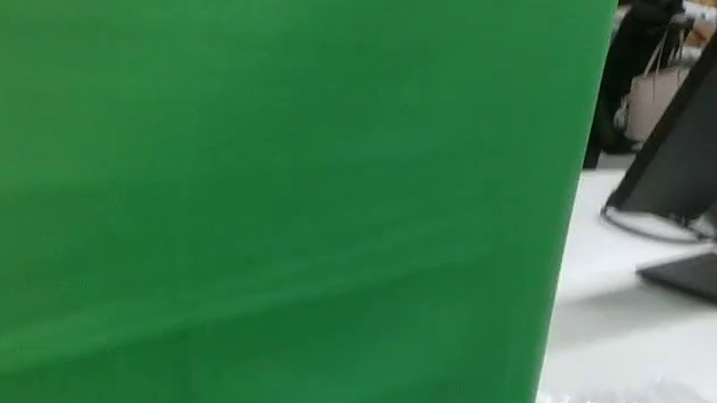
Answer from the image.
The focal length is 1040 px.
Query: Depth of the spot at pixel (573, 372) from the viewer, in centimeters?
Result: 74.5 centimeters
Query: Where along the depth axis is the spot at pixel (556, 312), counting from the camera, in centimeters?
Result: 86.3 centimeters
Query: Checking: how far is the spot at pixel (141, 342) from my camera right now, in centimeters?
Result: 30.7 centimeters
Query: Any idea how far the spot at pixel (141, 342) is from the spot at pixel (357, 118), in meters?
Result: 0.096 meters
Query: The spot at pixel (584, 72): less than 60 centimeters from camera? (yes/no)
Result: yes
